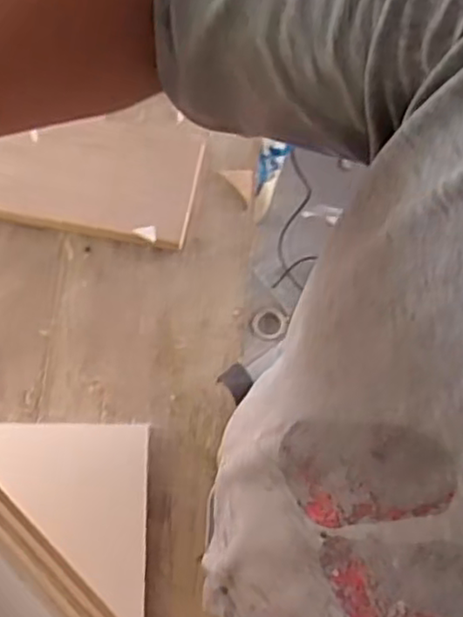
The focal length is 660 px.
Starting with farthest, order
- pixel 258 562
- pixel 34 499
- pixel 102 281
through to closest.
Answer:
pixel 102 281, pixel 34 499, pixel 258 562

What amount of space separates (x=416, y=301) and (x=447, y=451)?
52 millimetres

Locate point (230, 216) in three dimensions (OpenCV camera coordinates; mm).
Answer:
(-3, -94, 747)

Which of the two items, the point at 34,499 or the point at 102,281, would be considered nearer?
the point at 34,499

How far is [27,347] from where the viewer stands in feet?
2.19

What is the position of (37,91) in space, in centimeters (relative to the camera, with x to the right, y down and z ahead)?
(-9.0, -9.7, 31.7)

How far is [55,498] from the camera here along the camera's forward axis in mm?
582

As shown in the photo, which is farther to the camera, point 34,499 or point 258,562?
point 34,499

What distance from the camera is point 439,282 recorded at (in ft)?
0.74

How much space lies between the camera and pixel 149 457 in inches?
24.39

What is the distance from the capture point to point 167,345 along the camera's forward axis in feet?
2.21

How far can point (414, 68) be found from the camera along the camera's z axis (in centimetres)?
24.1

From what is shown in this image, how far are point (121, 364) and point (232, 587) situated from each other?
0.29 m

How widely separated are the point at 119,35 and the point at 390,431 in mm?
223

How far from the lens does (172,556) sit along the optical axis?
0.59 metres

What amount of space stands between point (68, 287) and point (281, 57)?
18.86 inches

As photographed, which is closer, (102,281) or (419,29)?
(419,29)

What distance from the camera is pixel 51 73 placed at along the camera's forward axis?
318 millimetres

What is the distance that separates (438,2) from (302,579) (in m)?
0.27

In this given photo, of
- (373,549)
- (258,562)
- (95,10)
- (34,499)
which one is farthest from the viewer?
(34,499)

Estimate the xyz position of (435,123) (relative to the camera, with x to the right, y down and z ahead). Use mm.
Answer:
(65, -58, 230)

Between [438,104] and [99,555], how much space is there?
1.597 feet

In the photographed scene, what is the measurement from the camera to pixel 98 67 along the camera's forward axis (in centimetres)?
33.4
